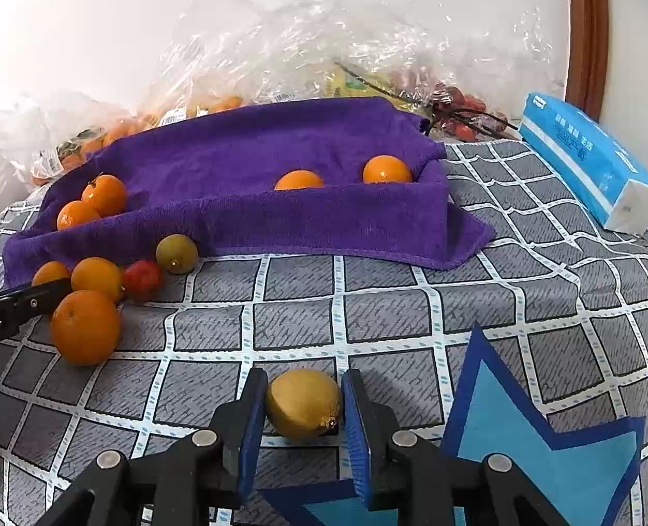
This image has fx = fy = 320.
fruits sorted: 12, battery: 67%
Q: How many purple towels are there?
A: One purple towel
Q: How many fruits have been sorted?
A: 12 fruits have been sorted.
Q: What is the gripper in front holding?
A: It has a yellowish-brown round fruit between its jaws.
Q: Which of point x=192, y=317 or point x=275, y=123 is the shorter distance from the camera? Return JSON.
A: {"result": "point x=192, y=317"}
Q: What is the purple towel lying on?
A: The purple towel is lying on a grey and white checked cloth.
